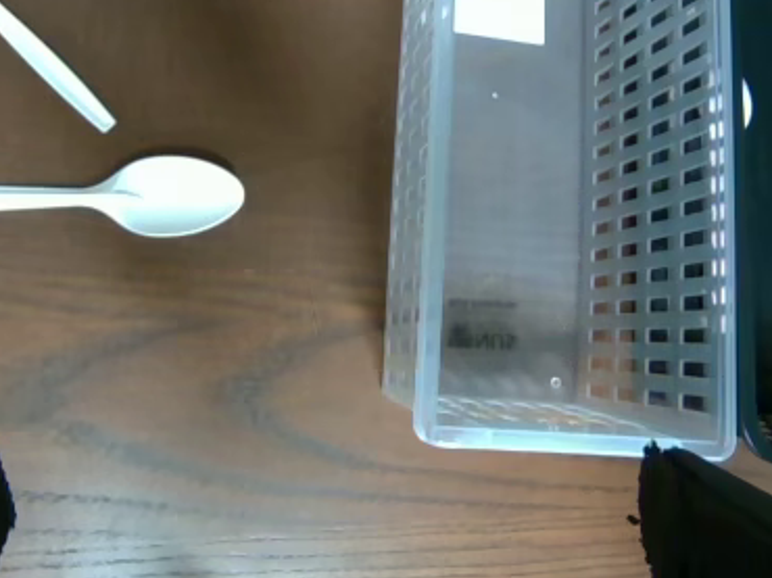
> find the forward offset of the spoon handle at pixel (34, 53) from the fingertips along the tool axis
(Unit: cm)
24.7
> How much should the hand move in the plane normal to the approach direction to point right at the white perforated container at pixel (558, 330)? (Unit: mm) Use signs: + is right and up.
[123, -119]
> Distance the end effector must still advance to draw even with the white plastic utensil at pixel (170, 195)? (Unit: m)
0.217
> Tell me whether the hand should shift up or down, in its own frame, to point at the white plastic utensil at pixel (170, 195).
down
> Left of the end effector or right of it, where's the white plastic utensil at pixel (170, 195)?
left
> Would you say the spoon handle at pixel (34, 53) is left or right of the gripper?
left
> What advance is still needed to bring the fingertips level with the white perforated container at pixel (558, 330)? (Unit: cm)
22.0
